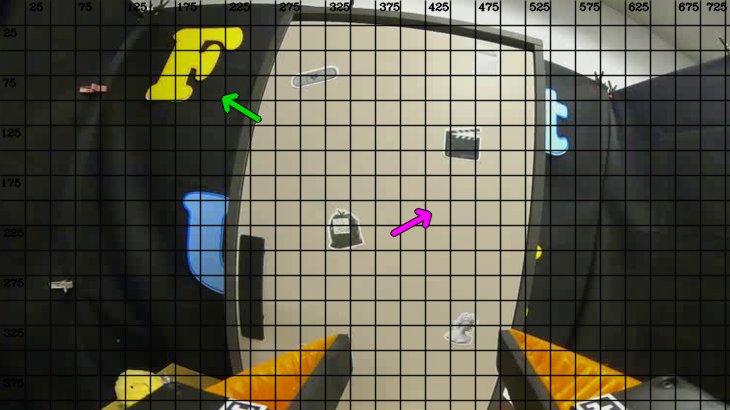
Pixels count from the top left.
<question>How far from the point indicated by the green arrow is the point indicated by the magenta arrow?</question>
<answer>70.2 centimeters</answer>
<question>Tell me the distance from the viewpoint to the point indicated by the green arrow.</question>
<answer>74.7 centimeters</answer>
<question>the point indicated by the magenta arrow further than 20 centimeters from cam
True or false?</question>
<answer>True</answer>
